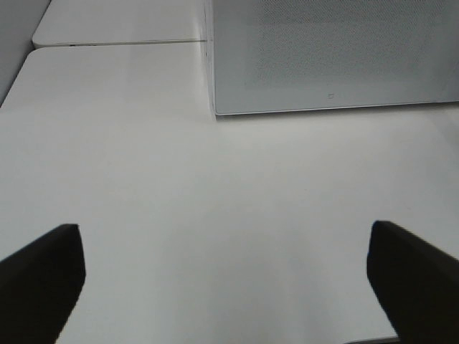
### Is 75 cm more than the distance from the fingertips to the microwave at (x=282, y=55)?
Yes

